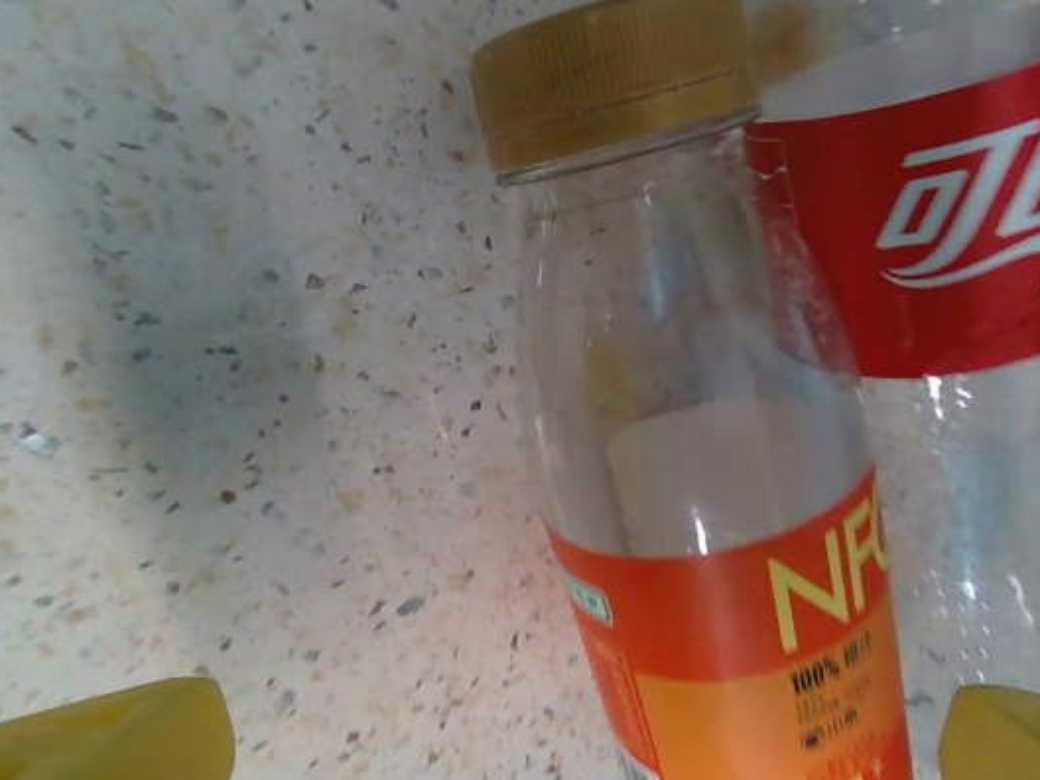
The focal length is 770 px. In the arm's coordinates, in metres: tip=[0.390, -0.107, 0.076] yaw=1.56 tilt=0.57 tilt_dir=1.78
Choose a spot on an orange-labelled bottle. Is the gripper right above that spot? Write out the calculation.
Orange-labelled bottle: pixel (712, 562)
Where the gripper would land: (410, 526)
Gap right in the picture ≈ 0.026 m
Gap up in the picture ≈ 0.010 m, after correcting for the viewing angle (in raw pixels, the point is below the landing spot)
Picture right, in the arm's axes = (cos(yaw), sin(yaw)) = (cos(1.56), sin(1.56)) = (0.011, 1.000)
Picture up, in the arm's axes = (-sin(yaw), cos(yaw)) = (-1.000, 0.011)
Move = gap right × picture right + gap up × picture up = 0.026 × (0.011, 1.000) + 0.010 × (-1.000, 0.011) = (-0.010, 0.026) m
New position = tip + move = (0.390, -0.107) + (-0.010, 0.026) = (0.380, -0.081) m
Distance to move = √((-0.010)² + 0.026²) = 0.028 m
Lined up (within 0.02 m)? 0.028 ≥ 0.02, so no
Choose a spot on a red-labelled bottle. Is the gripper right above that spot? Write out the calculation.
Red-labelled bottle: pixel (987, 264)
Where the gripper would land: (410, 526)
Gap right in the picture ≈ 0.074 m
Gap up in the picture ≈ 0.049 m
Picture right, in the arm's axes = (cos(yaw), sin(yaw)) = (cos(1.56), sin(1.56)) = (0.011, 1.000)
Picture up, in the arm's axes = (-sin(yaw), cos(yaw)) = (-1.000, 0.011)
Move = gap right × picture right + gap up × picture up = 0.074 × (0.011, 1.000) + 0.049 × (-1.000, 0.011) = (-0.048, 0.075) m
New position = tip + move = (0.390, -0.107) + (-0.048, 0.075) = (0.342, -0.032) m
Distance to move = √((-0.048)² + 0.075²) = 0.089 m
Lined up (within 0.02 m)? 0.089 ≥ 0.02, so no
